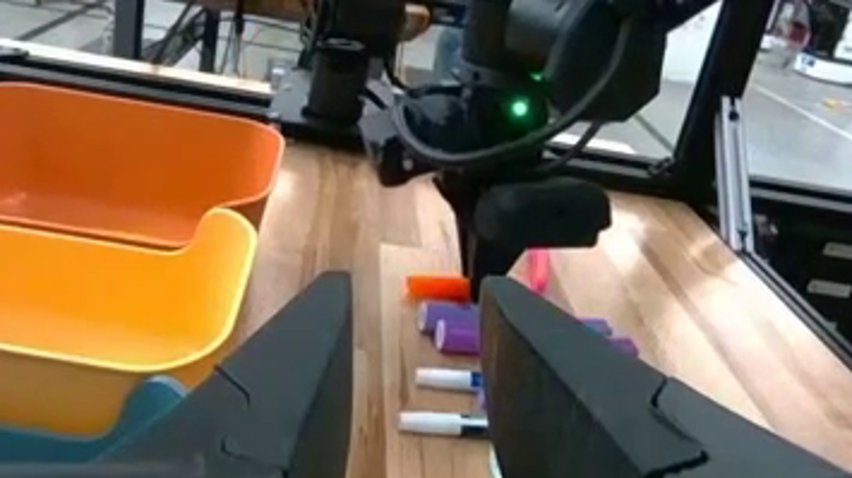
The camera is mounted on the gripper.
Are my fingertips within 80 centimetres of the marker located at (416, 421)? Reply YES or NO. YES
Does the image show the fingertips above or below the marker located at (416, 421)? above
